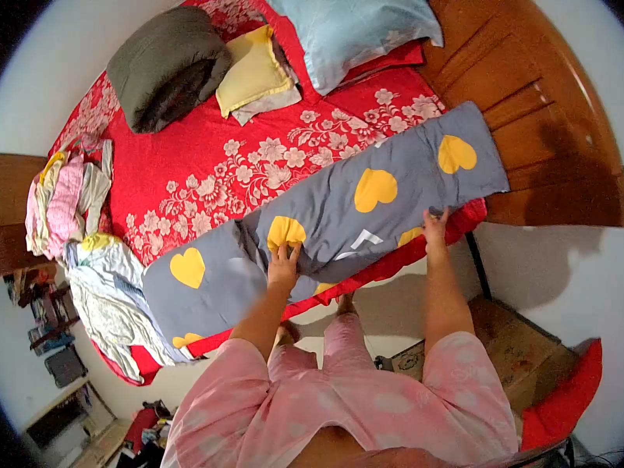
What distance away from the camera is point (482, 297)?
1.030 metres

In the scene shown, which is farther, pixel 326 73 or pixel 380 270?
pixel 380 270

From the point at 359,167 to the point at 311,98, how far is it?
30.9 centimetres

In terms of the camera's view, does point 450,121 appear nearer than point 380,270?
Yes

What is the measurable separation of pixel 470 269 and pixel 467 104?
1.140 metres

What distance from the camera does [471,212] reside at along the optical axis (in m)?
0.668

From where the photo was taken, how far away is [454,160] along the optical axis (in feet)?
1.999

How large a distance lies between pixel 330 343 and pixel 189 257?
53.4 cm

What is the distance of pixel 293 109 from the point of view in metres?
0.737

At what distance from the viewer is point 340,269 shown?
0.713 m

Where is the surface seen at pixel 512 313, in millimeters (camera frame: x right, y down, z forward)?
(981, 385, 824)

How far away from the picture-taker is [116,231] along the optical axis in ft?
2.920

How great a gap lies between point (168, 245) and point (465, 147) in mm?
1123

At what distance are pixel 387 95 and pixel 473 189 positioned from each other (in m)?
0.424

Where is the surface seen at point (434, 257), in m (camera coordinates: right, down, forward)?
(0.283, 0.054, 0.500)

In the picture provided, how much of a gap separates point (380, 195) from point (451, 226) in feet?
0.902

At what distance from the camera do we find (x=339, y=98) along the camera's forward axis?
2.363 ft

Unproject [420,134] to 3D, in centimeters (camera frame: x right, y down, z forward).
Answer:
(32.1, -30.5, 62.3)

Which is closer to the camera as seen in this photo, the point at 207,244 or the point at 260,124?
the point at 207,244

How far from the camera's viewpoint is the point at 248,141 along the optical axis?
2.557 feet

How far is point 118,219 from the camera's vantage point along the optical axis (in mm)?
886
